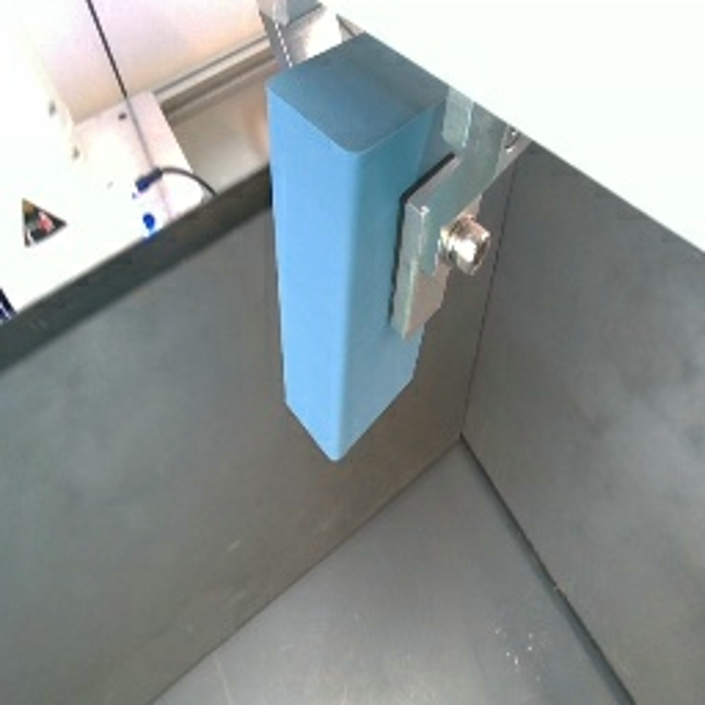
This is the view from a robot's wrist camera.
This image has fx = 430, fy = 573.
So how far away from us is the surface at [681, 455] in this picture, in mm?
I'd estimate 293 mm.
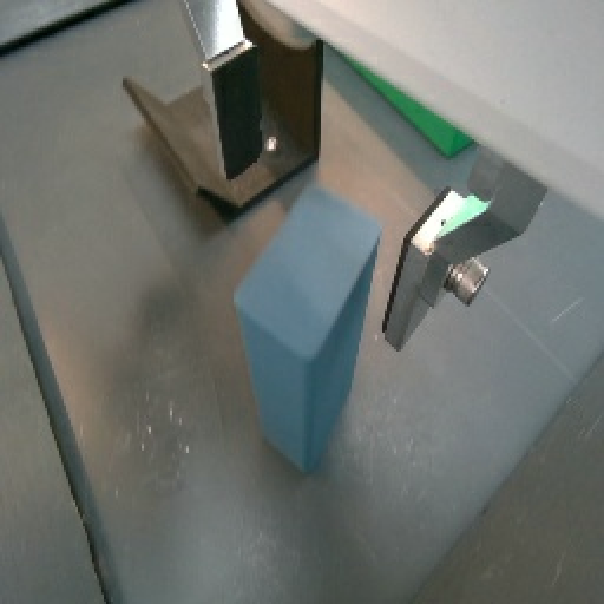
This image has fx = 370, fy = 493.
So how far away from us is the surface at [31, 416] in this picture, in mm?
I'd estimate 192 mm.
